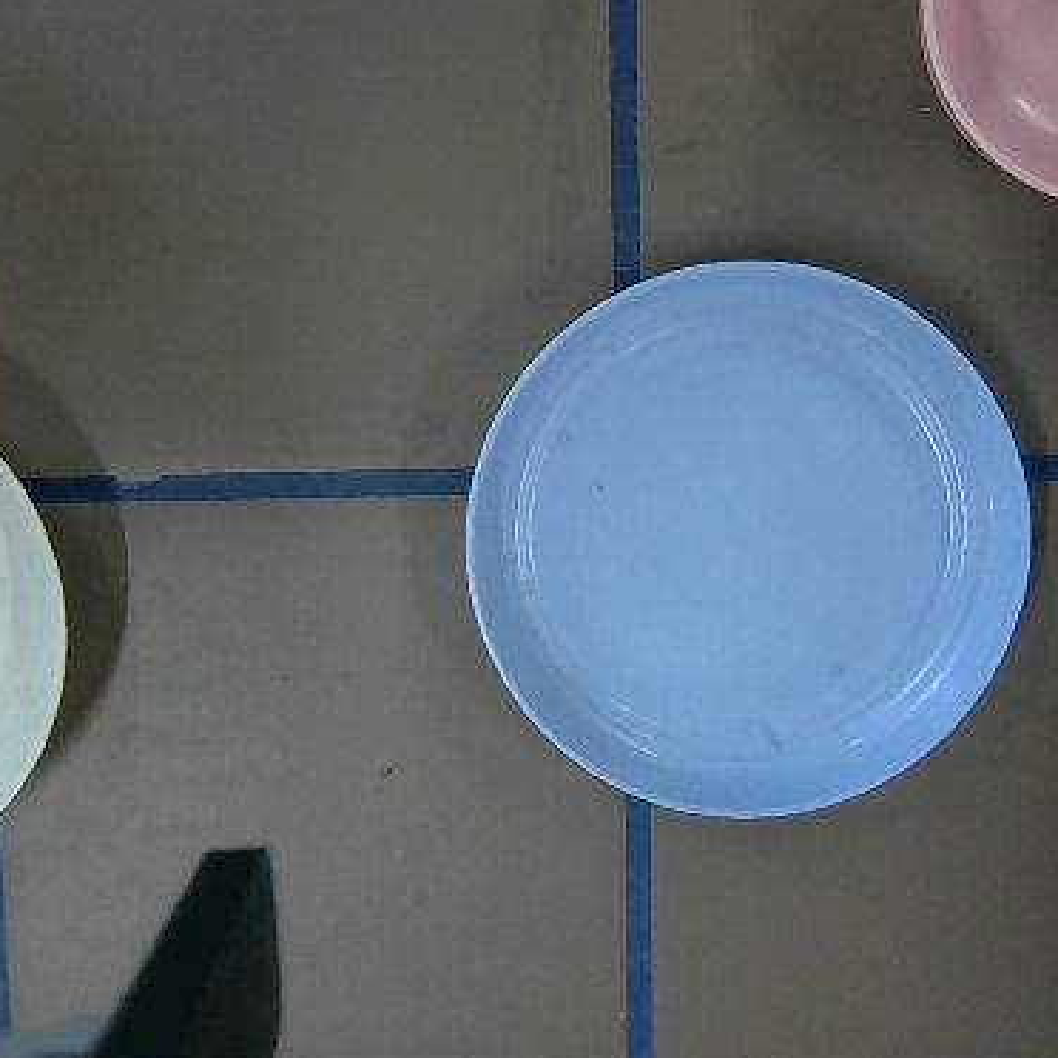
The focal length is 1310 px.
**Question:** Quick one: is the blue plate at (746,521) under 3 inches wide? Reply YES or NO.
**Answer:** NO

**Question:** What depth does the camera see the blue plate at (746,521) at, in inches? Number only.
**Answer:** 19.3

